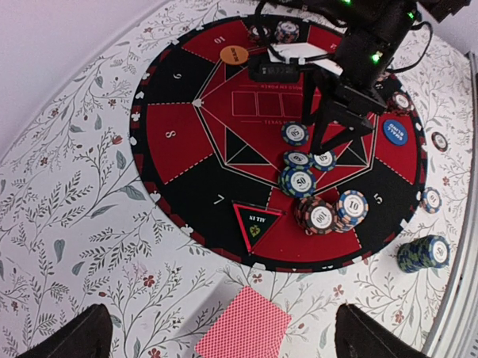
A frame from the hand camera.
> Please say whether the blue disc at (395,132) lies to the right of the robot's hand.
Yes
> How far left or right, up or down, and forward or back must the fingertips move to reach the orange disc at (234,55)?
0.019 metres to the right, 0.107 metres up and 0.410 metres forward, relative to the hand.
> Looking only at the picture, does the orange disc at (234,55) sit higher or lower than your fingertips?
In the picture, the orange disc at (234,55) appears higher than the fingertips.
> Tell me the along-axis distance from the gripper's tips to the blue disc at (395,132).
Estimated 0.307 metres.
